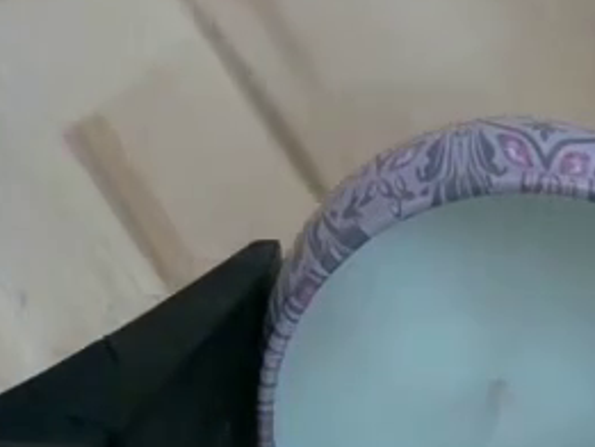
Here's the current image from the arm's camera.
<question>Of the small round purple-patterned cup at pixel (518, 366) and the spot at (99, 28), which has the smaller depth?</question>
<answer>the small round purple-patterned cup at pixel (518, 366)</answer>
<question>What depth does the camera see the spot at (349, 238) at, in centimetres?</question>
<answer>~7.8 cm</answer>
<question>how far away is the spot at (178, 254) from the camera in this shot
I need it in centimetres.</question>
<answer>~18.3 cm</answer>
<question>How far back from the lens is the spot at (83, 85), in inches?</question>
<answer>~7.1 in</answer>
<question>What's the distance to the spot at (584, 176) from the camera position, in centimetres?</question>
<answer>~7.2 cm</answer>
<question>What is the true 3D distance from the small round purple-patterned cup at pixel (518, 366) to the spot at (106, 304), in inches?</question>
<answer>~5.0 in</answer>
